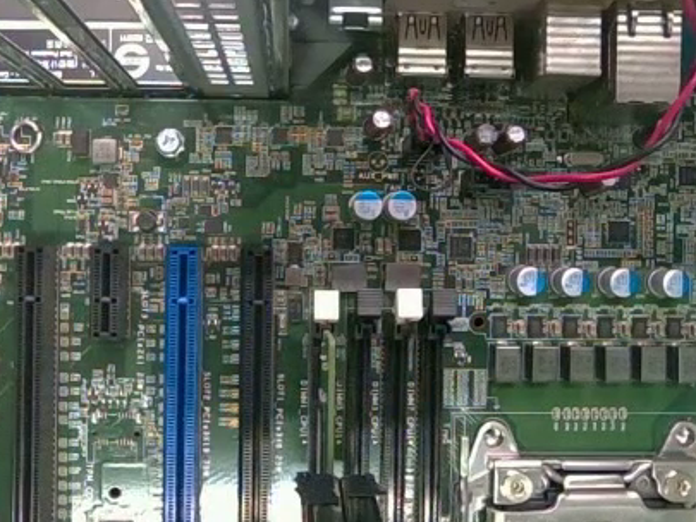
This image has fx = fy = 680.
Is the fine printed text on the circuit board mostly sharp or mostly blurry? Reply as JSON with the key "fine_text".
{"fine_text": "blurry"}
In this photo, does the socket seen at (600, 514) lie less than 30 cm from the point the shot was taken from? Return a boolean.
true
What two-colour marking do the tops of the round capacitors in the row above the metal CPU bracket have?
Their round tops are silver with a blue section.
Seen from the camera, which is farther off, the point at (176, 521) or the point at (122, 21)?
the point at (176, 521)
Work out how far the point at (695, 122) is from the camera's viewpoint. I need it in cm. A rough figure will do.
about 20 cm
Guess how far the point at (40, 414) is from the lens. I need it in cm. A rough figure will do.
about 19 cm
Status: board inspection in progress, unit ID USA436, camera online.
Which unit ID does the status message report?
USA436
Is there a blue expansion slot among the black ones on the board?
Yes, there is.
